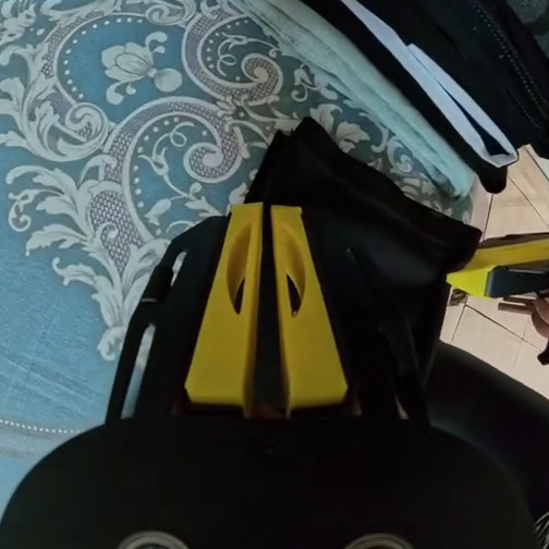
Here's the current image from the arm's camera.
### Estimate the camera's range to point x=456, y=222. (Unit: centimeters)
34.3

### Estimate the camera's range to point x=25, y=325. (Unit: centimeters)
25.2

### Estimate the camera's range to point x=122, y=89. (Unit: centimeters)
24.8

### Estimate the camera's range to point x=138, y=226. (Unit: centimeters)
27.0

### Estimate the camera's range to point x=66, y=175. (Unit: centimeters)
24.6

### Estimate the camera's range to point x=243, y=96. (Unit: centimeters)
28.7

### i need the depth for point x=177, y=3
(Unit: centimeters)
25.1

